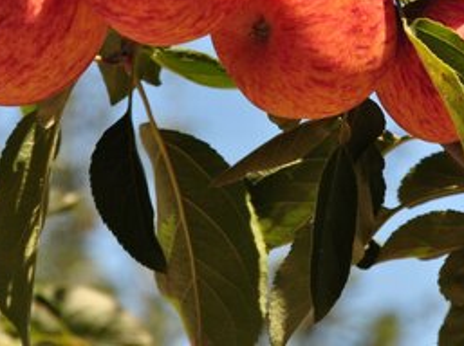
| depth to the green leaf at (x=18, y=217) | 802 millimeters |
